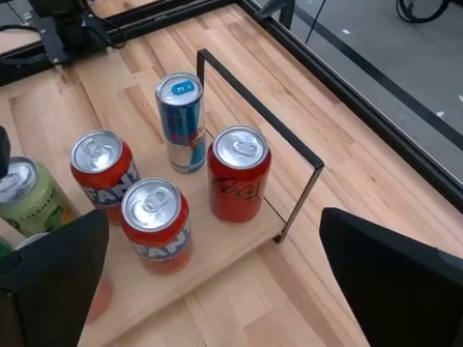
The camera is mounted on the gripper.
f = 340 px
How far away does the green can at (27, 198) sit from the point where this was shot? Answer in centimetres. Roughly is fine. 33 cm.
Horizontal alignment with the green can at (27, 198) requires moving which way, left or right? Left.
How far must you still advance to be level with the red can at (238, 151)? Answer in centimetres. Roughly is fine. 22 cm.
The gripper should point straight at the slim blue can at (179, 89). How far must it move in each in-plane direction? Answer in centimetres. Roughly is fine. 2 cm left, 0 cm up.
The slim blue can at (179, 89): how far in front of the fingers, along the direction the hand points? Answer in centimetres. Roughly is fine. 28 cm.
Would the gripper have to move left or right to meet the red can at (238, 151)? Right.
